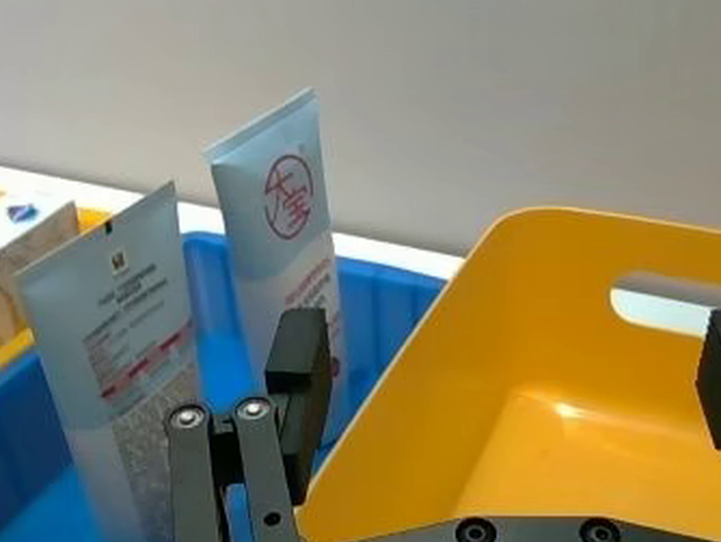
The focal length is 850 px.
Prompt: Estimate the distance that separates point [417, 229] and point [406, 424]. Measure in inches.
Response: About 11.2 inches.

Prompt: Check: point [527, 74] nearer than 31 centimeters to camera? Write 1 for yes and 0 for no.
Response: 0

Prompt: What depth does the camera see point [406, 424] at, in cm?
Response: About 33.8 centimeters.

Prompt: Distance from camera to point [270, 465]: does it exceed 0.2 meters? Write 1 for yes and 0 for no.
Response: 0

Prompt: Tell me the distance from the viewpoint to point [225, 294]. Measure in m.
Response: About 0.532 meters.

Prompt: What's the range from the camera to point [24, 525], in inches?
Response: About 16.6 inches.

